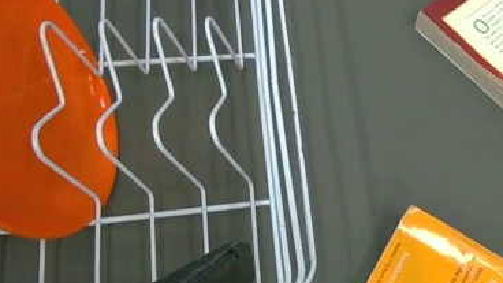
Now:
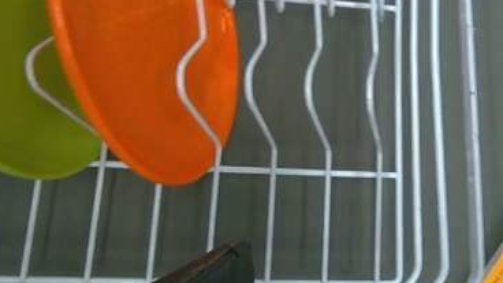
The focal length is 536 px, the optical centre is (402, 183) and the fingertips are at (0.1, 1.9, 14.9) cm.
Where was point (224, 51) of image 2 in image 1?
[93, 116]
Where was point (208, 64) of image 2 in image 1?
[76, 130]
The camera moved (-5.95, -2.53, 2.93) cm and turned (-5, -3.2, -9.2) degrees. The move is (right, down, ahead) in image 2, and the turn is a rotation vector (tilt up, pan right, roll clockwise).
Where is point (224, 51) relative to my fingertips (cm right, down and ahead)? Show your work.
Same point in image 1: (93, 116)
Lens distortion: small
With the camera's turn undone = (93, 116) rotated by (5, 3.2, 9.2) degrees = (144, 25)
Parallax in x = 144 - 224 = -80 px
Pixels from centre = 144 - 402 = -258 px
Depth = (focal length × move right - pixels from centre × move ahead) / parallax = (536 × (-5.95) - (-258) × 2.93) / (-80) = (-3189.2 - (-755.94)) / (-80) = -2433.26 / (-80) = 30.4 cm
Right of the camera = (x - centre x) × depth / focal length = (224 - 402) × 30.4 / 536 = -10.1 cm
Down from the camera = (y - centre y) × depth / focal length = (51 - 183) × 30.4 / 536 = -7.5 cm
Offset = (right, down, depth) - fingertips = (-10.1, -7.5, 30.4) - (0.1, 1.9, 14.9) = (-10.2, -9.4, 15.5) cm
Is that point where the fingertips would close? no
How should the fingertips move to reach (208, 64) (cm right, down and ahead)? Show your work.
Same point in image 1: (76, 130)
Lens distortion: small
With the camera's turn undone = (76, 130) rotated by (5, 3.2, 9.2) degrees = (127, 36)
Parallax in x = 127 - 208 = -81 px
Pixels from centre = 127 - 402 = -275 px
Depth = (focal length × move right - pixels from centre × move ahead) / parallax = (536 × (-5.95) - (-275) × 2.93) / (-81) = (-3189.2 - (-805.75)) / (-81) = -2383.45 / (-81) = 29.4 cm
Right of the camera = (x - centre x) × depth / focal length = (208 - 402) × 29.4 / 536 = -10.6 cm
Down from the camera = (y - centre y) × depth / focal length = (64 - 183) × 29.4 / 536 = -6.5 cm
Offset = (right, down, depth) - fingertips = (-10.6, -6.5, 29.4) - (0.1, 1.9, 14.9) = (-10.7, -8.4, 14.5) cm
Is that point where the fingertips would close? no
